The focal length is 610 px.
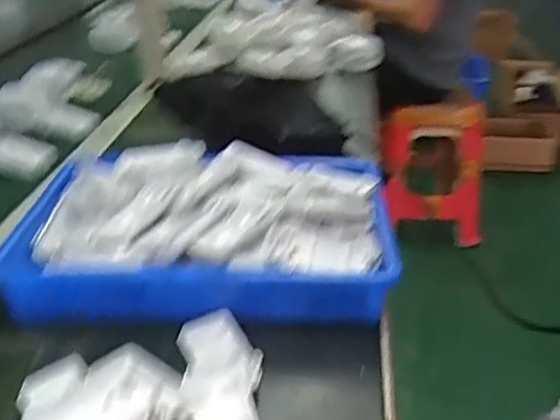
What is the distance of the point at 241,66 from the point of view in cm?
131.0

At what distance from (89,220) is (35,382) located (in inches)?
8.46

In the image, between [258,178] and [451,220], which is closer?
[258,178]

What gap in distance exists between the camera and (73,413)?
43.0 centimetres

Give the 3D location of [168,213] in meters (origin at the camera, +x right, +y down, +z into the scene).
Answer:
(-0.111, 0.003, 0.616)

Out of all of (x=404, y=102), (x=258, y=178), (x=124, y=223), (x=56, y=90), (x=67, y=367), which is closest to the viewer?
(x=67, y=367)

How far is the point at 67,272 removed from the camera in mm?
566

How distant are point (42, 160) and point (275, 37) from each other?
662mm

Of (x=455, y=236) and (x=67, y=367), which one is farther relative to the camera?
(x=455, y=236)

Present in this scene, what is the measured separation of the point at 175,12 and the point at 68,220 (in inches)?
50.63

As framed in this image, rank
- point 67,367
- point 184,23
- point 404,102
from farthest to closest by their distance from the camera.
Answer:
point 404,102, point 184,23, point 67,367

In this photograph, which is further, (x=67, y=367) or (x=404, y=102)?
(x=404, y=102)

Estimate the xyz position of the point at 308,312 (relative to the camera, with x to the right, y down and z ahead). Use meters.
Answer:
(0.026, 0.094, 0.558)

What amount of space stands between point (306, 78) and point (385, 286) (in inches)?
35.68

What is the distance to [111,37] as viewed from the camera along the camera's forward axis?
158.8 cm

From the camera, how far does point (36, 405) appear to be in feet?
1.494

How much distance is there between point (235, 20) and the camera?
135.6 centimetres

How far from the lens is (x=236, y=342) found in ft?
1.724

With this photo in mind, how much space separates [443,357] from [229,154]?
4.886 feet

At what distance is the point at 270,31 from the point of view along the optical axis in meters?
1.356

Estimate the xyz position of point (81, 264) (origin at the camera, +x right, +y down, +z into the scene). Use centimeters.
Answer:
(-18.3, 5.1, 56.9)

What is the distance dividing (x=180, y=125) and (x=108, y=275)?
39.7cm

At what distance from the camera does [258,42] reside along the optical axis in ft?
4.369
